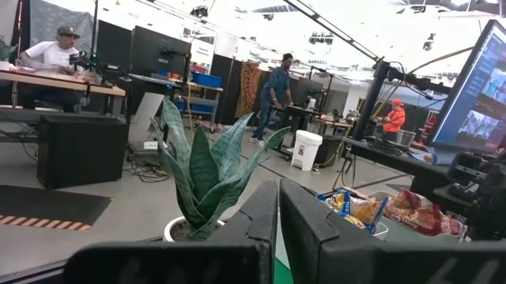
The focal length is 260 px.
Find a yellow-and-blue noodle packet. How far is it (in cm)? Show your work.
Pixel: (360, 211)
Edge pixels: (333, 195), (380, 216)
Span in the image = sqrt((380 - 333)^2 + (216 - 195)^2) = 51 px
Real span: about 9.8 cm
Distance from the camera = focal length * real span / span in the image = 260 * 9.8 / 51 = 50.0 cm
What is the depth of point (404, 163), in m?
1.063
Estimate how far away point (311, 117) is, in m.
4.875
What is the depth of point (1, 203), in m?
1.823
